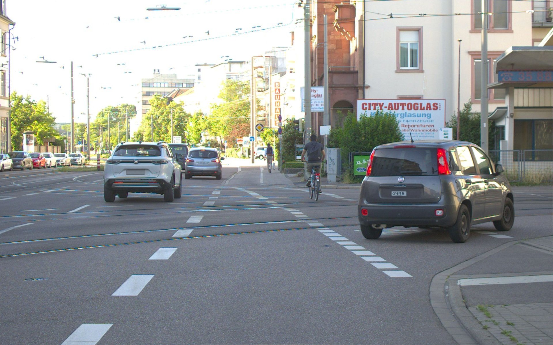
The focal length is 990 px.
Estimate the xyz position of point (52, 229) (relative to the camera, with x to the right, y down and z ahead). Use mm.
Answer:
(-3865, 1052, 17183)

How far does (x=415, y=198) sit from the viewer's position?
46.0ft

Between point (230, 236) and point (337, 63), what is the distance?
150 ft

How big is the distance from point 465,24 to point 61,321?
161ft

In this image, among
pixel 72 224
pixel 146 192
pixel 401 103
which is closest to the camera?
pixel 72 224

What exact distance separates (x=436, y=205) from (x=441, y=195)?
0.16 meters

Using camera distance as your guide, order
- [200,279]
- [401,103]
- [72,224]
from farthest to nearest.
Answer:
[401,103]
[72,224]
[200,279]

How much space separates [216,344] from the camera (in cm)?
742

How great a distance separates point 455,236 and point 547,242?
1.70 metres

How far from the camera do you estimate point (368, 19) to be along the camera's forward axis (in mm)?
55352

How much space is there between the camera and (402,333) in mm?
7753

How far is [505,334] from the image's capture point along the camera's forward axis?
757 cm

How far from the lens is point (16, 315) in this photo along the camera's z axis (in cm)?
853

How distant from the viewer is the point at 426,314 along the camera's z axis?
340 inches

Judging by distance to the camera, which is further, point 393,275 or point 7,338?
point 393,275

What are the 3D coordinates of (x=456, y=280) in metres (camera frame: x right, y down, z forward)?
(1.99, 1.21, 10.76)

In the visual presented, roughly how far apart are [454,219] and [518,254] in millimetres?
1161

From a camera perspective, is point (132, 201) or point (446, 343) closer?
point (446, 343)

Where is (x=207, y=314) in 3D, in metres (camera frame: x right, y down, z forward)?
(-0.59, 1.27, 8.67)

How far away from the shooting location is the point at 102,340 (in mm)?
7503

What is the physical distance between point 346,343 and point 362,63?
52279 mm

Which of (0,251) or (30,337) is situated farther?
(0,251)

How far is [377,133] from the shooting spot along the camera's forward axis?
3870cm
